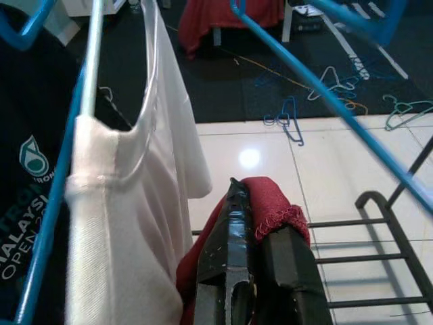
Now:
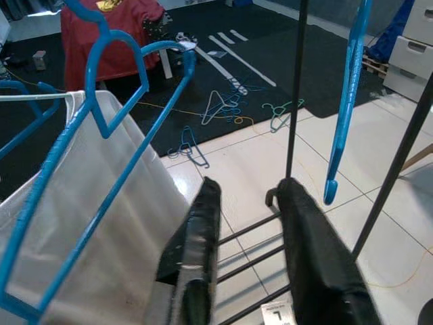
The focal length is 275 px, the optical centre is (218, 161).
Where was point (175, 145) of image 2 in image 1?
[274, 113]
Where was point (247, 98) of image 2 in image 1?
[368, 84]
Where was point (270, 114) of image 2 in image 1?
[391, 109]
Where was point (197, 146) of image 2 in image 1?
[296, 120]
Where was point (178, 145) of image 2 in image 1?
[277, 113]
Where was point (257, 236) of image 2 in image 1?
[336, 235]
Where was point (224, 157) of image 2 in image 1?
[323, 140]
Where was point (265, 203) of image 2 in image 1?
[355, 204]
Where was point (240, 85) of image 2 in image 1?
[363, 68]
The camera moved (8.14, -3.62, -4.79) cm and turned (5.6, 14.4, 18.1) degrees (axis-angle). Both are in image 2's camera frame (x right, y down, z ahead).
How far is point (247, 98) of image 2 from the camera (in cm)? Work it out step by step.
In image 1: (368, 84)
Lens distortion: small
With the camera's turn undone = (368, 84) rotated by (-5.6, -14.4, -18.1) degrees = (263, 89)
Shift in x = 263 - 247 = 16 px
Pixels from centre = 263 - 218 = 45 px
Depth = (focal length · move right - pixels from centre · move ahead) / shift = (275 · 8.14 - 45 · (-4.79)) / 16 = (2238.5 - (-215.55)) / 16 = 2454.05 / 16 = 153.4 cm
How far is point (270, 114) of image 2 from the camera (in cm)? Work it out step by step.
In image 1: (391, 109)
Lens distortion: small
With the camera's turn undone = (391, 109) rotated by (-5.6, -14.4, -18.1) degrees = (288, 105)
Shift in x = 288 - 270 = 18 px
Pixels from centre = 288 - 218 = 70 px
Depth = (focal length · move right - pixels from centre · move ahead) / shift = (275 · 8.14 - 70 · (-4.79)) / 18 = (2238.5 - (-335.3)) / 18 = 2573.8 / 18 = 143.0 cm
